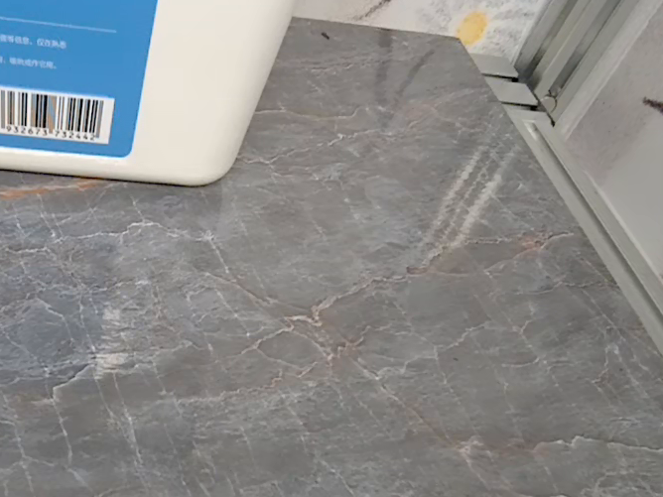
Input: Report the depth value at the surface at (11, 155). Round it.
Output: 25 centimetres.
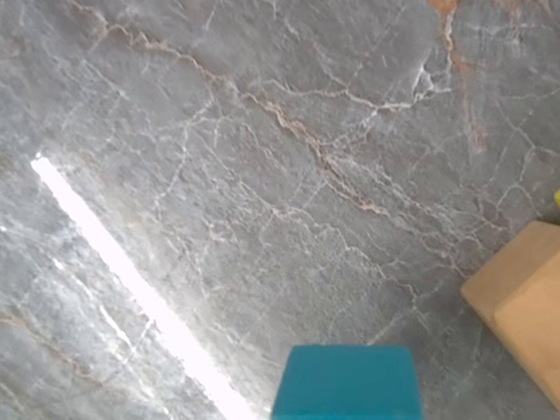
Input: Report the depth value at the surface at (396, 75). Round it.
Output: 13 centimetres.
